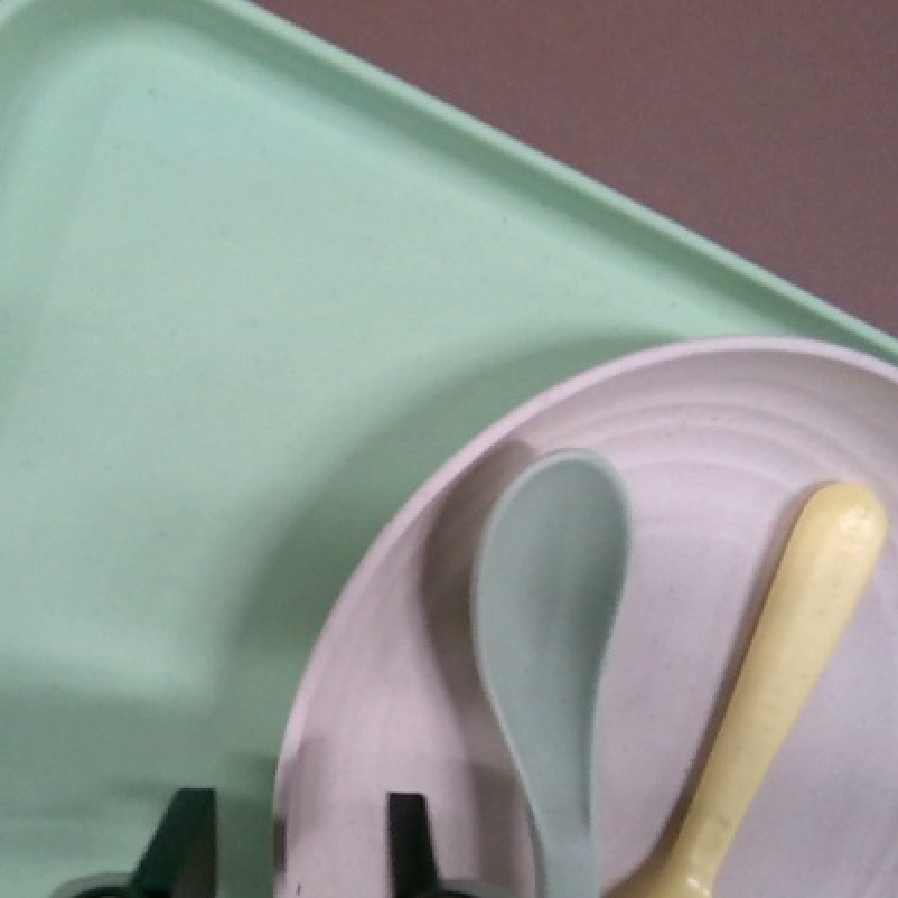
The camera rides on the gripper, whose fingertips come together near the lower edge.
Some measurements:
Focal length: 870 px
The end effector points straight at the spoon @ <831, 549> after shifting 0.116 m right and 0.059 m up.
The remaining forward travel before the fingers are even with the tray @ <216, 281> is 0.014 m.
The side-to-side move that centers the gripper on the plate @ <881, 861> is 0.142 m right.
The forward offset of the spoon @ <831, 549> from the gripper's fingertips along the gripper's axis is 0.032 m.
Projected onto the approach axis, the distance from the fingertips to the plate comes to 0.049 m.
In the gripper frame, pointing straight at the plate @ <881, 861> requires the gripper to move down.
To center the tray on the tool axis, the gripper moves 0.016 m left and 0.113 m up.
